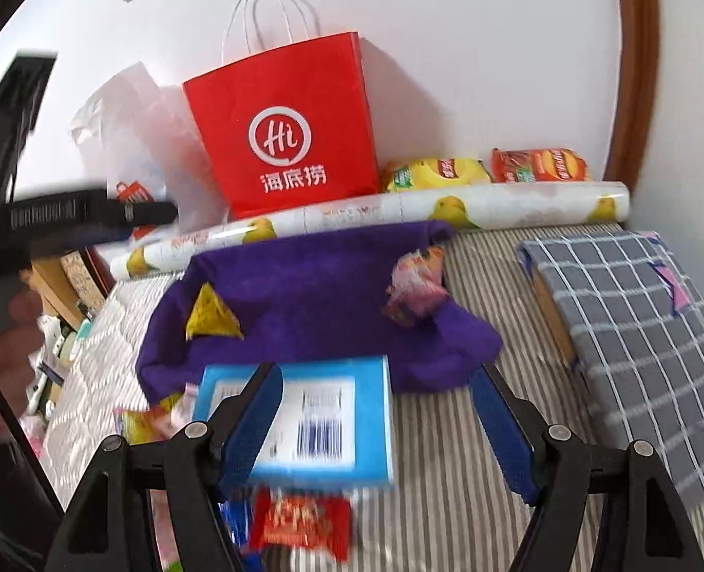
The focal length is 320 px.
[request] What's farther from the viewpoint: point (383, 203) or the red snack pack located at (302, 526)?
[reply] point (383, 203)
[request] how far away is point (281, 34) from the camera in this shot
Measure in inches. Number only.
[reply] 13.7
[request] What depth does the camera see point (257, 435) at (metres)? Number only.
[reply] 0.085
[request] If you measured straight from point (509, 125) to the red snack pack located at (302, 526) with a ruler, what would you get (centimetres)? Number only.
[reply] 58.7
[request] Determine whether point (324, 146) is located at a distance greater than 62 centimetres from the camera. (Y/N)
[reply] N
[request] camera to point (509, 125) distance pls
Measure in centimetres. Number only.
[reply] 43.3
